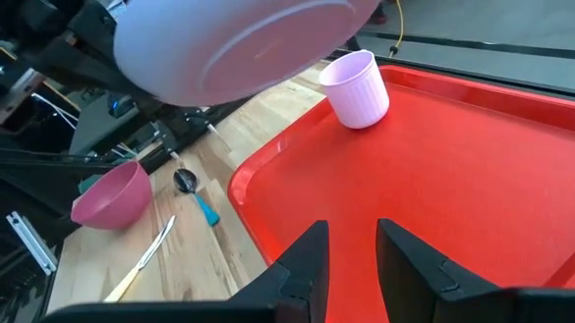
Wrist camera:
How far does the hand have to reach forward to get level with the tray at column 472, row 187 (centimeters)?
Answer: It's 21.8 cm.
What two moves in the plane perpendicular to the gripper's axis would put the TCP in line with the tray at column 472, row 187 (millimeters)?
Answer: It's 149 mm to the right and 70 mm down.
